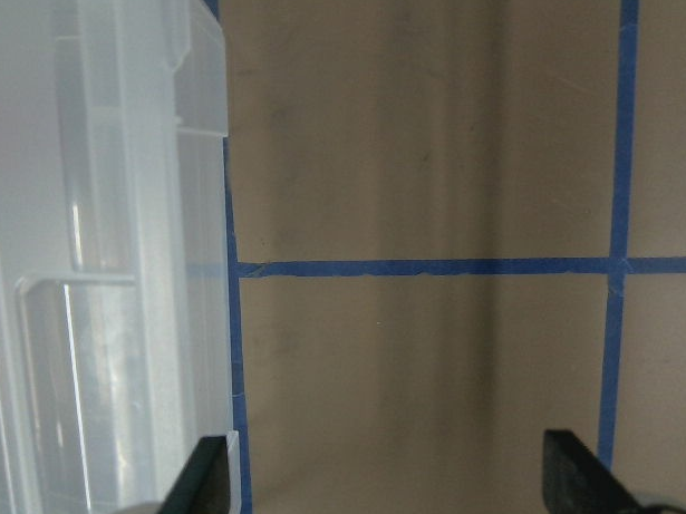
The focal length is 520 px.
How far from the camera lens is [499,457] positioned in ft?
1.105

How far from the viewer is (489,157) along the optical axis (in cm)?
30.6

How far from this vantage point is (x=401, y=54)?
0.985 feet

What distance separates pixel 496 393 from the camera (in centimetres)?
33.0

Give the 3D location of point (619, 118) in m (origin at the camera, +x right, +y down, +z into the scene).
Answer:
(0.159, -0.080, 0.297)

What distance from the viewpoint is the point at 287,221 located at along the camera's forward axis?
1.053 feet

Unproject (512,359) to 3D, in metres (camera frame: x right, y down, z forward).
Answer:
(0.106, 0.064, 0.325)

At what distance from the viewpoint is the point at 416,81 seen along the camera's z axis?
11.89 inches

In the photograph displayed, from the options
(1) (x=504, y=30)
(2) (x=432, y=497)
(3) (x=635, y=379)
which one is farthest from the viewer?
(2) (x=432, y=497)

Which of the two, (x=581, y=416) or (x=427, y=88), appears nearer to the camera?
(x=427, y=88)

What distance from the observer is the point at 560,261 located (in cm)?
31.3

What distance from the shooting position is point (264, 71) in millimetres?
307

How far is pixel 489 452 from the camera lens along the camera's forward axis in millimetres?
337

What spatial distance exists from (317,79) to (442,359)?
0.188 m

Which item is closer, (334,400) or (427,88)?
(427,88)

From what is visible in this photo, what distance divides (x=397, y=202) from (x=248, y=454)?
195 mm

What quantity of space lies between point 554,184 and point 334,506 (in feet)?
0.831

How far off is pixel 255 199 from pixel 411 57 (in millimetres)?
124

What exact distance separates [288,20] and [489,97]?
0.409ft

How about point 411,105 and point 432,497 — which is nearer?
point 411,105

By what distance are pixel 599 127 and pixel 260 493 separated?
0.317m

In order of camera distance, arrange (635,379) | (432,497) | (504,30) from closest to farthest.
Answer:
1. (504,30)
2. (635,379)
3. (432,497)

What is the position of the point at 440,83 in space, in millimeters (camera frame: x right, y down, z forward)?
(56, -101, 301)
